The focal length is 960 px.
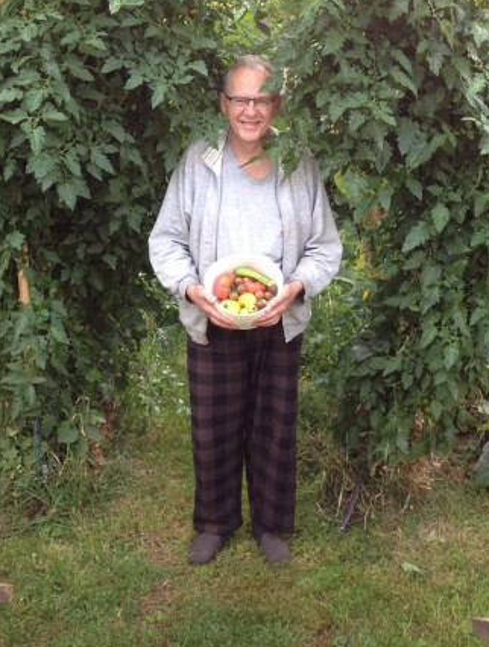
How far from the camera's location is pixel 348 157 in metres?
2.86

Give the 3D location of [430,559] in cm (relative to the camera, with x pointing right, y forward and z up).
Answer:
(63, 334, -81)

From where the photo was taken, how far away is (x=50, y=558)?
10.9 feet

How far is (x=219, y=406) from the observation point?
3189 mm

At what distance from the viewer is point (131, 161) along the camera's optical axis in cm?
314

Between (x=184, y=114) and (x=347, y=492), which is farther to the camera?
(x=347, y=492)

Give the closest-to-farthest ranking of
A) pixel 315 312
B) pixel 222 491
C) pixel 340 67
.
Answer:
pixel 340 67
pixel 222 491
pixel 315 312

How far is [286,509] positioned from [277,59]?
1541 mm

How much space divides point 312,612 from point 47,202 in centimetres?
157

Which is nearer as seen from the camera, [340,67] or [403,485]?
[340,67]

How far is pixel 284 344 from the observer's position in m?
3.13

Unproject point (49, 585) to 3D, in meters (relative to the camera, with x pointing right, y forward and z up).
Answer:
(-0.65, 3.18, -0.87)

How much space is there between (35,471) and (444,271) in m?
1.67

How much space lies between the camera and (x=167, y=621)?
304cm

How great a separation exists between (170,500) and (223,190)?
132 cm

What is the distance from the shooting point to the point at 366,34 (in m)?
2.87

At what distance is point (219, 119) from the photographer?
2.94 meters

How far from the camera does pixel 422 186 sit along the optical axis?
3064mm

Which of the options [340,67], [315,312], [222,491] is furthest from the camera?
[315,312]

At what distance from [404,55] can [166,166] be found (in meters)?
0.83

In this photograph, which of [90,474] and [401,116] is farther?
[90,474]

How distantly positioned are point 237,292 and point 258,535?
1.00 m

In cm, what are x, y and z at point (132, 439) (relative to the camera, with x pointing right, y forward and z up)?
(-47, 403, -49)
